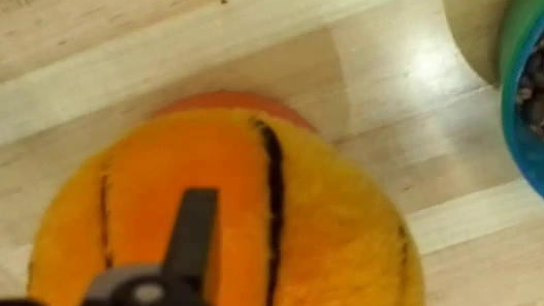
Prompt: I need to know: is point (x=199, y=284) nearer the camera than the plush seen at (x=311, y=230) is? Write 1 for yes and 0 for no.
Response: 1

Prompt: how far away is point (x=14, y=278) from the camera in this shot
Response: About 36.9 cm

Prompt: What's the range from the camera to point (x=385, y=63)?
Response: About 31.0 cm

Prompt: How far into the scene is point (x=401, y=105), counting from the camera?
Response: About 32.0 cm

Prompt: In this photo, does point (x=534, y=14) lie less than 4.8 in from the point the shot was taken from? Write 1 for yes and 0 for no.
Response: 0

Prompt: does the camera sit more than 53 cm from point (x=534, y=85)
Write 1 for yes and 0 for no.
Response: 0

